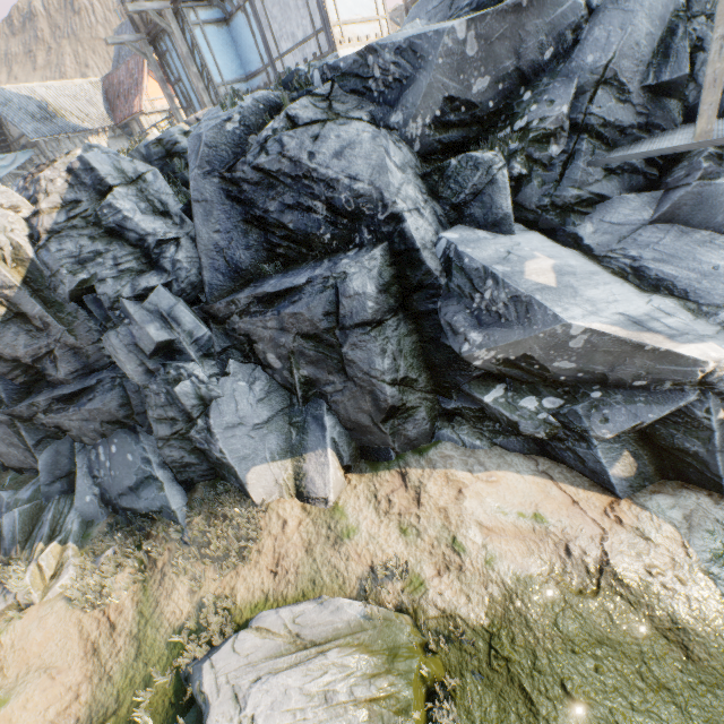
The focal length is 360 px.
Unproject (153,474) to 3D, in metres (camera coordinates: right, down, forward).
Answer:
(-5.11, 2.75, 8.86)

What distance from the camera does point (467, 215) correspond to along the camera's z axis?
7.86 meters

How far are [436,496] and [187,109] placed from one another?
17950mm

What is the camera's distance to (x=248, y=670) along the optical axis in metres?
5.98

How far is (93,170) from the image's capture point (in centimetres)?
819

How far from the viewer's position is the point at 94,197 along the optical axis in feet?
27.1

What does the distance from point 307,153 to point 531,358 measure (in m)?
6.15

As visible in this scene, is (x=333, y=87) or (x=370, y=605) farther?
(x=333, y=87)

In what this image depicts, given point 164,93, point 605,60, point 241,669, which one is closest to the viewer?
point 241,669

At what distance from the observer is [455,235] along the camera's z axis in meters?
7.44

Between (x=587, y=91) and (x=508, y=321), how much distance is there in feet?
16.2

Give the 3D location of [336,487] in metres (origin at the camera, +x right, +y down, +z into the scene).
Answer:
(-0.57, 2.81, 8.13)

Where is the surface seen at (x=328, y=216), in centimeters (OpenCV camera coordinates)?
(-71, -308, 768)

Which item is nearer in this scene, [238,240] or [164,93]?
[238,240]

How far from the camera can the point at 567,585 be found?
20.8 feet

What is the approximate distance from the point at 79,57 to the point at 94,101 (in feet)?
261

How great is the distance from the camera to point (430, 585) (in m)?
6.53

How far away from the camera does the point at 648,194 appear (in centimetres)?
794

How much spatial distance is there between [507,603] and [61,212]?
12.0m

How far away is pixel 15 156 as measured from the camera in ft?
65.9

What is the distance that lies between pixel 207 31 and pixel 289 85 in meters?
8.31

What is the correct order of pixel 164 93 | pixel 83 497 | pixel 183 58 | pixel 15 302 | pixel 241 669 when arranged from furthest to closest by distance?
1. pixel 164 93
2. pixel 183 58
3. pixel 83 497
4. pixel 15 302
5. pixel 241 669

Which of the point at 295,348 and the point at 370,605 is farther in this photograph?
the point at 295,348
